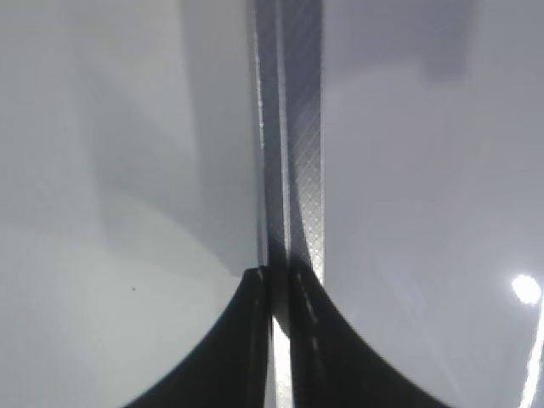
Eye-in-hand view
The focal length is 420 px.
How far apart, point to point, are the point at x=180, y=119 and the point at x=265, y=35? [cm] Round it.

approximately 3 centimeters

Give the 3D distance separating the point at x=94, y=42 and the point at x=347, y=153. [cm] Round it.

approximately 8 centimeters

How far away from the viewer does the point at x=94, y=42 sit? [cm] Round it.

approximately 11 centimeters

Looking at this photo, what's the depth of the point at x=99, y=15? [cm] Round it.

approximately 11 centimeters

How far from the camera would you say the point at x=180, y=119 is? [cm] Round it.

approximately 12 centimeters

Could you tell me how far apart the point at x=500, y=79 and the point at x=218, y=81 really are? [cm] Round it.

approximately 8 centimeters

